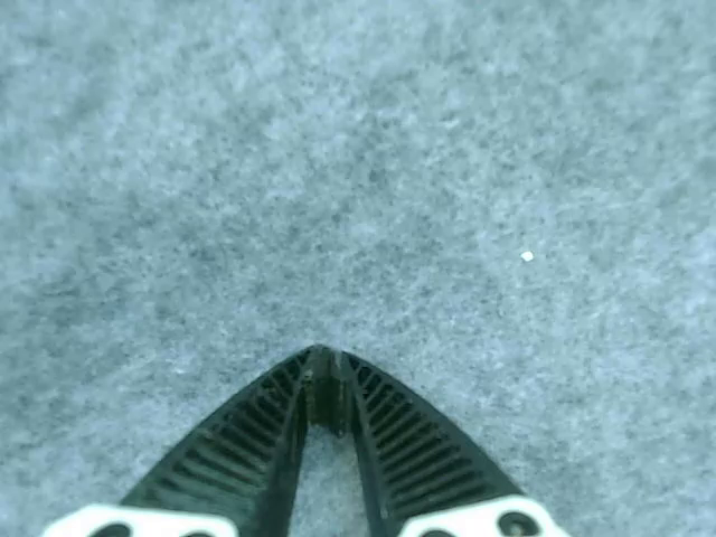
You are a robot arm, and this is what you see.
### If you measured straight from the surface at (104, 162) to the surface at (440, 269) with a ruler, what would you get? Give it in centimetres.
around 7.9cm

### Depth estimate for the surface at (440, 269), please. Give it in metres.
around 0.116m

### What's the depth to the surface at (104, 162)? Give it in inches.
around 4.4in

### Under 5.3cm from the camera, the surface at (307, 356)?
no

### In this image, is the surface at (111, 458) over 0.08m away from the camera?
yes

